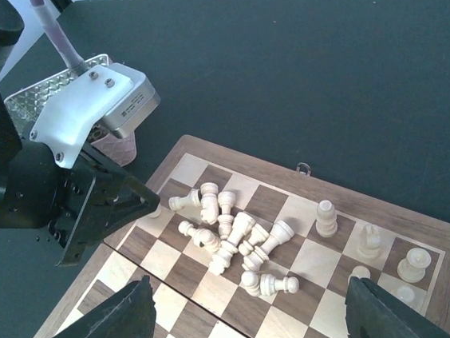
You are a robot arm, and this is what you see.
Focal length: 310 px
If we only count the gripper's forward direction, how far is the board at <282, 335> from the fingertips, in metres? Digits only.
0.084
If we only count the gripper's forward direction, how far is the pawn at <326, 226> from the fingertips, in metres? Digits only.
0.132
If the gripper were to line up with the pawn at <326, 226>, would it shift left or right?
right
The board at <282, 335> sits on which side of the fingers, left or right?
right
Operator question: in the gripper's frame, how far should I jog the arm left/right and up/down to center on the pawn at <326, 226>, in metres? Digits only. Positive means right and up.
0.061, -0.060
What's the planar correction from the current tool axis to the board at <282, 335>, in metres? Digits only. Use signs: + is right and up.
0.025, -0.121
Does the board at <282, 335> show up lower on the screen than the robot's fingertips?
yes
